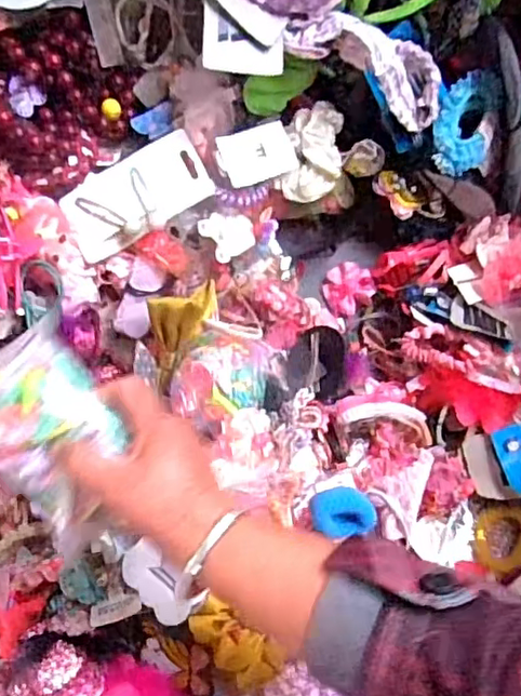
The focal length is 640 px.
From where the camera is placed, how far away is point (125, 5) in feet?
1.943

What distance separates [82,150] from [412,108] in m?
0.290

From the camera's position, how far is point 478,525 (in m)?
0.559

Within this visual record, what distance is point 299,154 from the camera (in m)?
0.601

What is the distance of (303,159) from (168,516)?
0.373 meters

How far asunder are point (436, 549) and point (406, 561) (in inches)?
10.21

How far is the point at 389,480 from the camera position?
1.764 feet

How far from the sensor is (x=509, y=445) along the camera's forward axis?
57.3 centimetres

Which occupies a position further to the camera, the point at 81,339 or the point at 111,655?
the point at 81,339

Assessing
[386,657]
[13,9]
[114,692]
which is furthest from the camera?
[13,9]

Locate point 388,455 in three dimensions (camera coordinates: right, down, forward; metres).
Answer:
(0.113, 0.097, 0.566)

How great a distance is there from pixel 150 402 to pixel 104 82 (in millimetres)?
353

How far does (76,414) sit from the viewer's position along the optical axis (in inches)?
15.14

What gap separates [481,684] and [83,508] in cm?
24.3

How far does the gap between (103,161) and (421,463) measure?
0.402 meters

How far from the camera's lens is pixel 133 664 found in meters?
0.482

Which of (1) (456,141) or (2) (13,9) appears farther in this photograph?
(1) (456,141)

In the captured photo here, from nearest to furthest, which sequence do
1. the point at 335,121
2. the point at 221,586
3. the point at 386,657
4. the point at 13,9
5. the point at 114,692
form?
the point at 386,657
the point at 221,586
the point at 114,692
the point at 13,9
the point at 335,121

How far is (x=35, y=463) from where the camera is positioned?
38.4 cm

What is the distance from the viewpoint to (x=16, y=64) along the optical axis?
22.83 inches

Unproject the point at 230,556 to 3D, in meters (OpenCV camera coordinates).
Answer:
(-0.016, 0.113, 0.338)

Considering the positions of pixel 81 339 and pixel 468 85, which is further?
pixel 468 85

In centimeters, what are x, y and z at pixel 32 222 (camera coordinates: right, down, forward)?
(-19.4, -10.4, 56.6)
